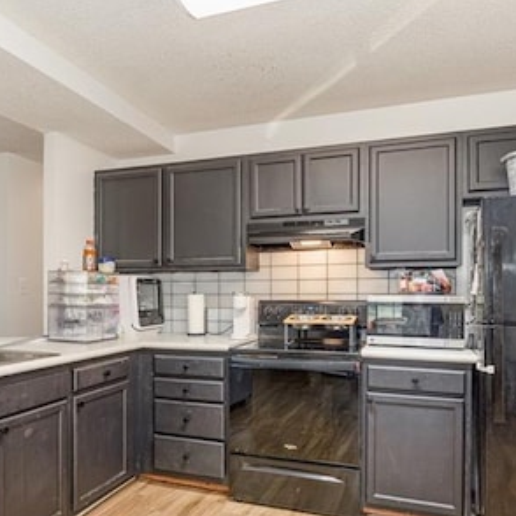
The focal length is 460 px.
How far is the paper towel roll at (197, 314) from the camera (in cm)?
331.2
